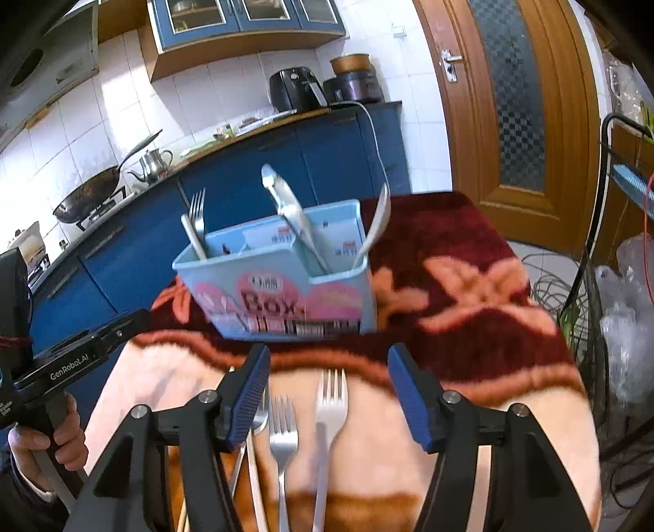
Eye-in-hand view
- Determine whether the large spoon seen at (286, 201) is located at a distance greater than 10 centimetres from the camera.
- yes
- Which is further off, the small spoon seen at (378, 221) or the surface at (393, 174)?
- The surface at (393, 174) lies farther out.
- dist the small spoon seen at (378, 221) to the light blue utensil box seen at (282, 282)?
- Around 9.1 centimetres, point to point.
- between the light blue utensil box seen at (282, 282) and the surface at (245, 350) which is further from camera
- It's the surface at (245, 350).
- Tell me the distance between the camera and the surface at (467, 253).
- The depth is 27.3 centimetres.
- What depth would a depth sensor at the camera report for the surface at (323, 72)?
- It's about 126.2 centimetres away.
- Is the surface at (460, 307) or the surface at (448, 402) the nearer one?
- The surface at (448, 402) is the nearer one.
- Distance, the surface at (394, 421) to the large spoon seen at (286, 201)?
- Around 20.7 centimetres, point to point.
